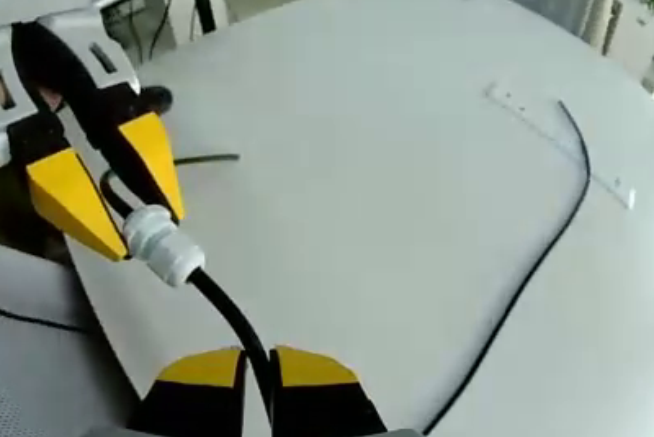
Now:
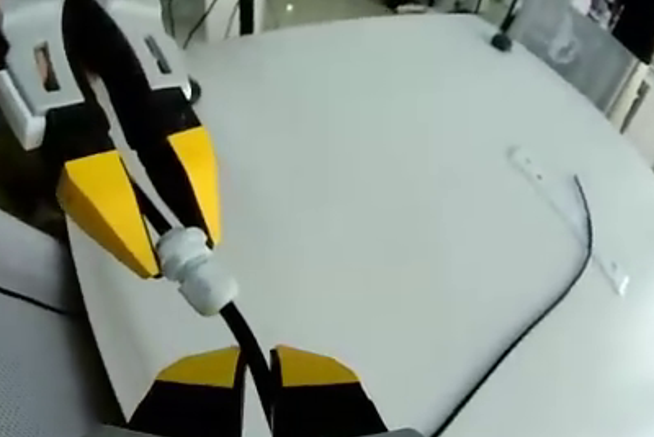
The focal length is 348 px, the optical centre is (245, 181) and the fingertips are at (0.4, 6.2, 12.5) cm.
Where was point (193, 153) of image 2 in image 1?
[146, 137]
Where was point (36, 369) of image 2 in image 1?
[62, 386]
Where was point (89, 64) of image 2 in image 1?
[41, 81]
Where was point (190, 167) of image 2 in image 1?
[143, 150]
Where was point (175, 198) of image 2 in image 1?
[135, 182]
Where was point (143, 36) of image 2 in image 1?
[87, 45]
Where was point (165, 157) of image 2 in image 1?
[120, 147]
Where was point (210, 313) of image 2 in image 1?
[177, 283]
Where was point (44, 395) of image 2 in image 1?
[73, 409]
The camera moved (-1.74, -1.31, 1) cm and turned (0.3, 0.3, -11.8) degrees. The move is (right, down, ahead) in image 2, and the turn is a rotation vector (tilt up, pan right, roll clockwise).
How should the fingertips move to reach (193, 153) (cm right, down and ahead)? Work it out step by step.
Same point in image 1: (146, 137)
Lens distortion: small
Corrected for the turn = (146, 137) rotated by (-0.3, -0.3, 11.8) degrees = (155, 119)
Shift in x = 155 - 193 = -38 px
Pixels from centre = 155 - 245 = -90 px
Depth = (focal length · move right - pixels from centre · move ahead) / shift = (348 · (-1.74) - (-90) · 1) / (-38) = (-605.52 - (-90)) / (-38) = -515.52 / (-38) = 13.6 cm
Right of the camera = (x - centre x) · depth / focal length = (193 - 245) · 13.6 / 348 = -2.0 cm
Down from the camera = (y - centre y) · depth / focal length = (153 - 181) · 13.6 / 348 = -1.1 cm
Offset = (right, down, depth) - fingertips = (-2.0, -1.1, 13.6) - (0.4, 6.2, 12.5) = (-2.4, -7.3, 1.1) cm
Would closing now pinch that exact spot? no
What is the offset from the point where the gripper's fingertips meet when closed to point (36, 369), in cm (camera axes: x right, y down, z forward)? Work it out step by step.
Same point in image 1: (62, 386)
Lens distortion: too large to triangulate
Estimated depth ≈ 20.6 cm
Right of the camera ≈ -16.3 cm
Down from the camera ≈ 14.7 cm
Offset = (right, down, depth) - fingertips = (-16.3, 14.7, 20.6) - (0.4, 6.2, 12.5) = (-16.7, 8.5, 8.1) cm
Would closing now pinch that exact spot? no
